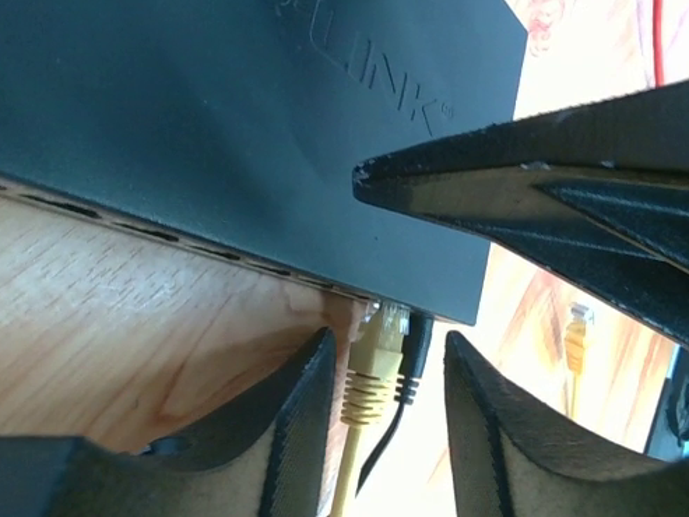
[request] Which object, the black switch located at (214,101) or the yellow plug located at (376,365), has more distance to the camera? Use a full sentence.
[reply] Out of the black switch located at (214,101) and the yellow plug located at (376,365), the one further from the camera is the yellow plug.
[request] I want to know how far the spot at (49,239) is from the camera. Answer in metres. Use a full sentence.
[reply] Relative to the camera, the spot at (49,239) sits at a depth of 0.101 metres.
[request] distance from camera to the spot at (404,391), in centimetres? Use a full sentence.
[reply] Looking through the camera, the spot at (404,391) is about 15.7 centimetres away.
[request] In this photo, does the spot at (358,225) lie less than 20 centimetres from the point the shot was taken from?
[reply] Yes
